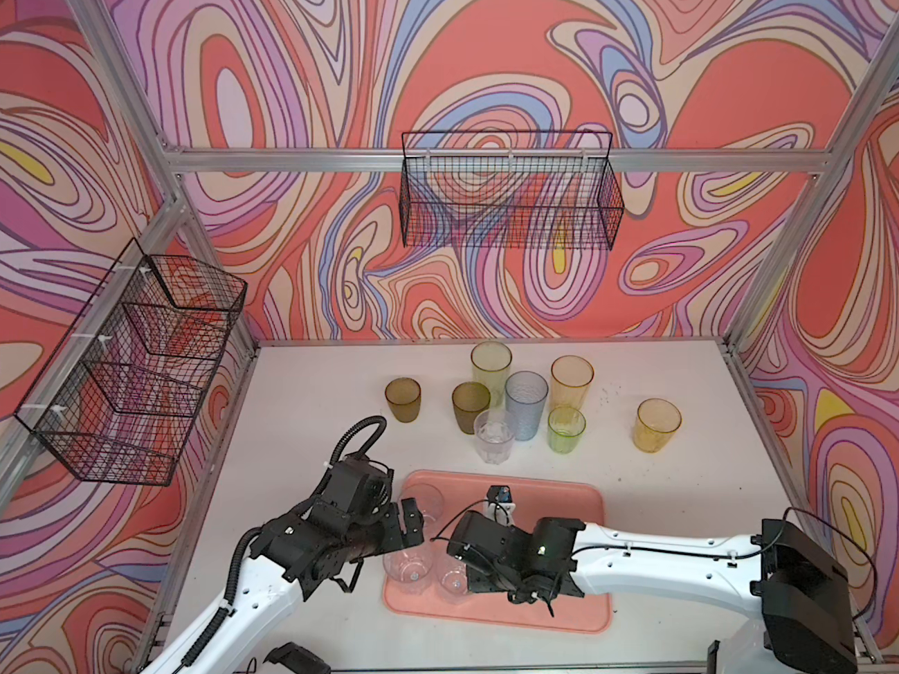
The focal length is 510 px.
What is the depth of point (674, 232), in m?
1.049
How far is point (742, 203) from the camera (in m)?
1.005
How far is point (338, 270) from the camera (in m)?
1.118
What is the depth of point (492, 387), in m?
1.038
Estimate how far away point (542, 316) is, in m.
1.225
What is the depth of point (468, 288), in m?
1.167
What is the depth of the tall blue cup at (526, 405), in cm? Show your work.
Actual size ≈ 15.0 cm
Endpoints: (526, 369), (526, 441)
Size in pixels = 441 - 369 = 72 px
Distance = focal length × actual size / size in pixels = 510 × 15.0 / 72 = 106.2 cm
